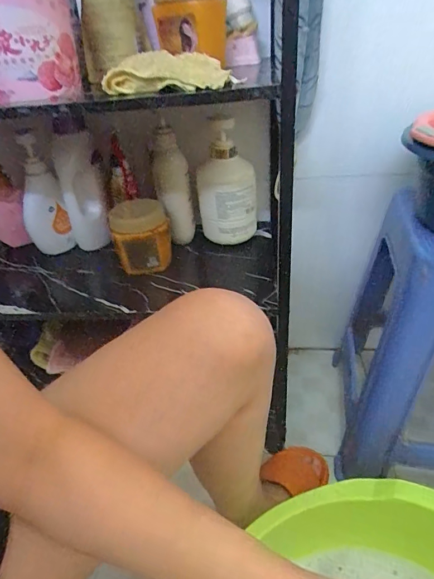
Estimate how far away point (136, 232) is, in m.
0.610
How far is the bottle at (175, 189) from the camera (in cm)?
69.1
